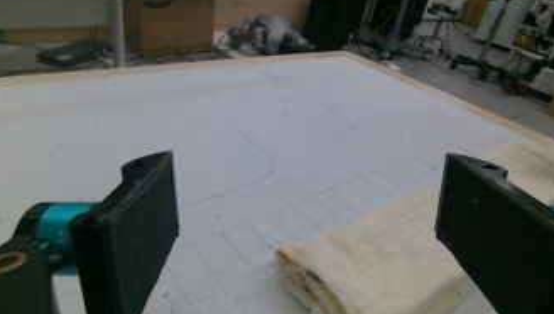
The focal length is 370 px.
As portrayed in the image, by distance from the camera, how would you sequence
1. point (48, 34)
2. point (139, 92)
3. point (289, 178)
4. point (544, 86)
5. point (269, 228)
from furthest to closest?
point (544, 86)
point (48, 34)
point (139, 92)
point (289, 178)
point (269, 228)

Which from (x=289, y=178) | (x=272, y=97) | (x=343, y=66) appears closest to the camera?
(x=289, y=178)

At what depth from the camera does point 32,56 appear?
6.568ft

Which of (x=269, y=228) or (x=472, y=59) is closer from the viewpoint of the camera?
(x=269, y=228)

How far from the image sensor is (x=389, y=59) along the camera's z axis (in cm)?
333.8

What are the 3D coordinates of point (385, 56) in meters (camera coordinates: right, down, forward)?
(1.009, -0.933, 3.413)

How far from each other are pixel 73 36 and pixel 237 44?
41.43 inches

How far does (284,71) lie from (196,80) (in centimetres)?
13.5

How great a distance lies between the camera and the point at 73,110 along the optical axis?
32.3 centimetres

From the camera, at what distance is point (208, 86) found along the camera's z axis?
41.8cm

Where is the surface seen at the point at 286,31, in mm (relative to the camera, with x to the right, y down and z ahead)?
(63, -869, 2532)

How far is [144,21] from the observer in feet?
7.129

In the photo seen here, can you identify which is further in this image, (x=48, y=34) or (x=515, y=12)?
(x=515, y=12)

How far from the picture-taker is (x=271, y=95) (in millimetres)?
429

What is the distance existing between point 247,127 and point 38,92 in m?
0.202

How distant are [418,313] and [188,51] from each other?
2497mm

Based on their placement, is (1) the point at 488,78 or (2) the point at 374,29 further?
(2) the point at 374,29

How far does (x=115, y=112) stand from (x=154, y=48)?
215.9 cm

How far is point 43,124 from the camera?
0.971ft

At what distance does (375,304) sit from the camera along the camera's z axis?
16.8 centimetres

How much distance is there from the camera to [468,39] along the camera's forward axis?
13.182 ft

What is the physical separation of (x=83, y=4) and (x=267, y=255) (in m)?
1.861

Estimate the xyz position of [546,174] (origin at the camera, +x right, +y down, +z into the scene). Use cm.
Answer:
(24.0, 1.6, 32.7)
